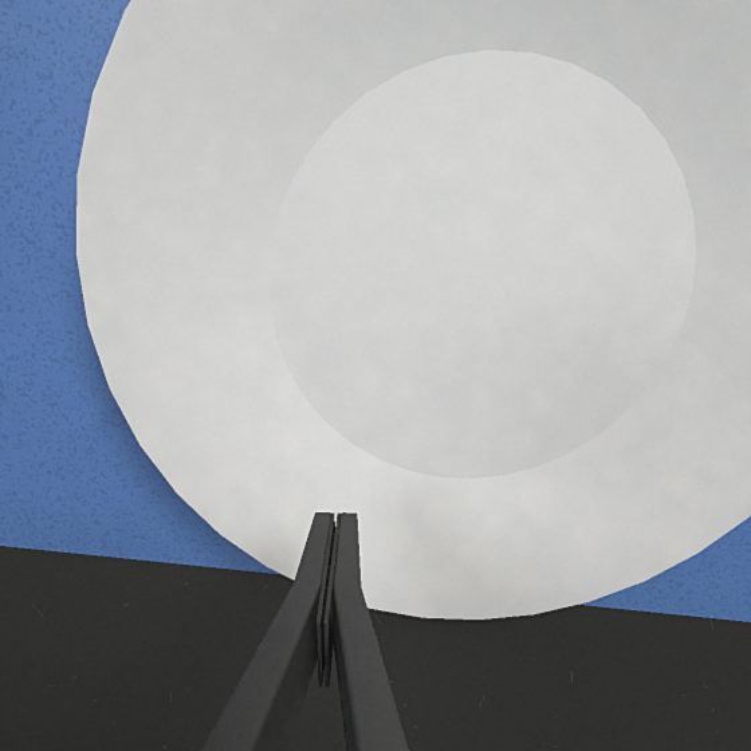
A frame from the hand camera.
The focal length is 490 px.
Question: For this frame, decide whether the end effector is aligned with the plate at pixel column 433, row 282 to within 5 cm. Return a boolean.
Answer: false

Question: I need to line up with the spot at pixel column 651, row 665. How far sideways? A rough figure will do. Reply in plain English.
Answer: About 15 cm to the right, I think.

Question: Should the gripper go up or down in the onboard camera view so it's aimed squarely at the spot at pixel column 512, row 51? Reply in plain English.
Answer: It's up.

